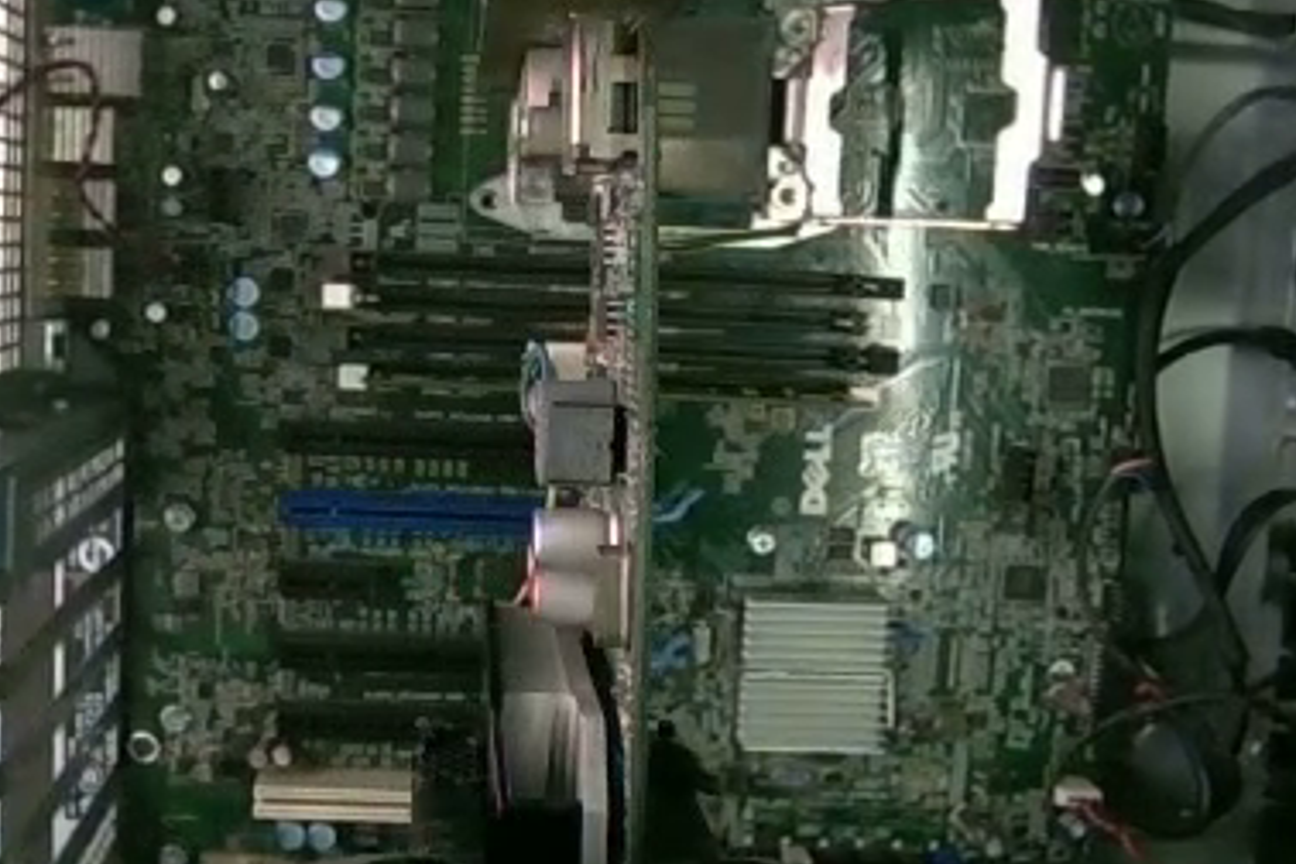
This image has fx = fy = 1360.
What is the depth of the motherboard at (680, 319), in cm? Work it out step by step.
Actual size ~ 28.7 cm
Opposite edges: (111, 341), (1126, 303)
Size in the image = sqrt((1126 - 111)**2 + (341 - 303)**2) = 1016 px
Depth = focal length * actual size / size in the image = 1360 * 28.7 / 1016 = 38.4 cm
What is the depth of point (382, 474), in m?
0.381
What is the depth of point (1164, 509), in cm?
37.6
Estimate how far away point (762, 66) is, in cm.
37.1
